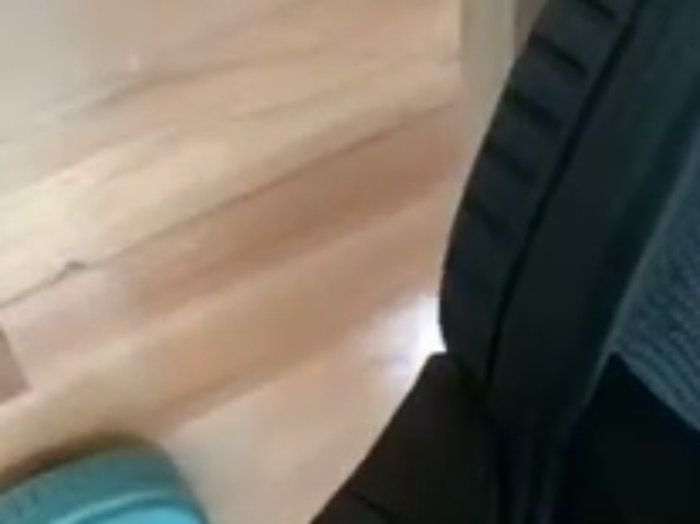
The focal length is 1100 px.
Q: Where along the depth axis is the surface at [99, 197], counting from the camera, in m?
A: 0.300 m.
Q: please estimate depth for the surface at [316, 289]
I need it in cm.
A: 36.3 cm.
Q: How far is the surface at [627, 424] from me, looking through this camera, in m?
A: 0.085 m.
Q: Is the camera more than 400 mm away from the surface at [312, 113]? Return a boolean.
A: False
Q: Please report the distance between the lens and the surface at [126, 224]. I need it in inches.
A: 12.2 in.
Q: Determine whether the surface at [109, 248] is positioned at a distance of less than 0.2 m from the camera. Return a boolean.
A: False
